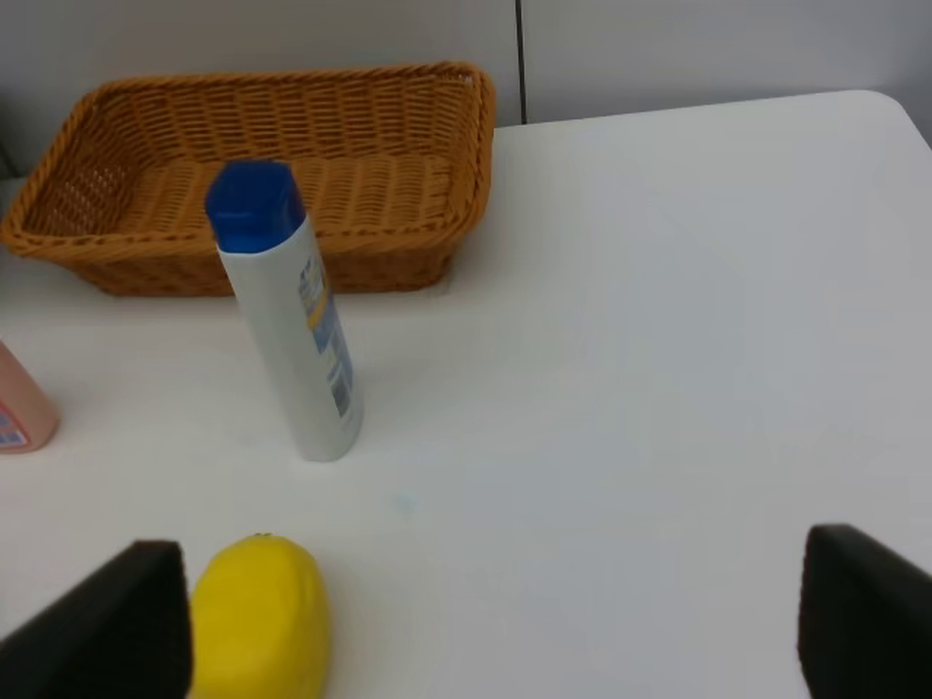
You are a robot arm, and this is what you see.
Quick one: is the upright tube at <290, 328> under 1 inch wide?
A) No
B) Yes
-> A
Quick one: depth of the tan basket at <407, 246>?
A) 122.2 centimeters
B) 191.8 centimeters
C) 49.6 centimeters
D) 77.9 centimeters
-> C
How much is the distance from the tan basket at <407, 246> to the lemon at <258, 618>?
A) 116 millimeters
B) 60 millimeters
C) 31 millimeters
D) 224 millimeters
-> D
